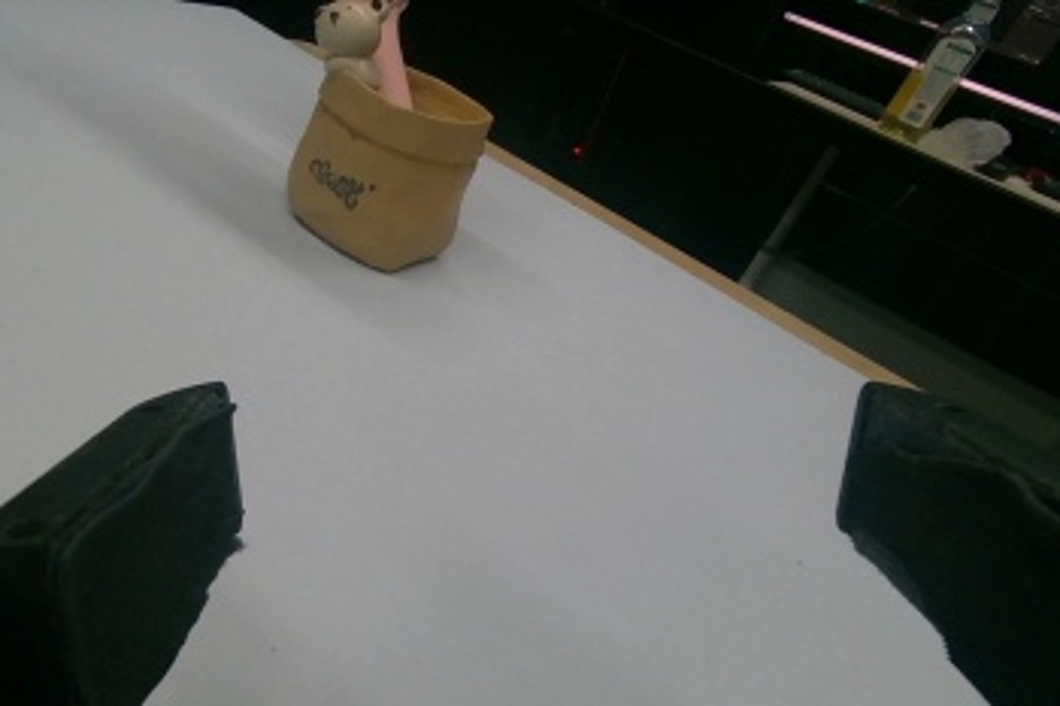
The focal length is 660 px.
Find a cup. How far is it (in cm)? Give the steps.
Pixel: (386, 168)
Edge pixels: (304, 136), (464, 193)
Span in the image = √((464 - 304)² + (193 - 136)²) = 170 px
Actual span ≈ 7.8 cm
Depth = focal length × actual span / span in the image = 660 × 7.8 / 170 = 30.3 cm
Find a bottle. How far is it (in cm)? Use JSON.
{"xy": [931, 83], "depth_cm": 107.1}
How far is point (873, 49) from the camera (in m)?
1.35
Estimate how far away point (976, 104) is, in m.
1.29
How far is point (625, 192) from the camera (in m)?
1.81
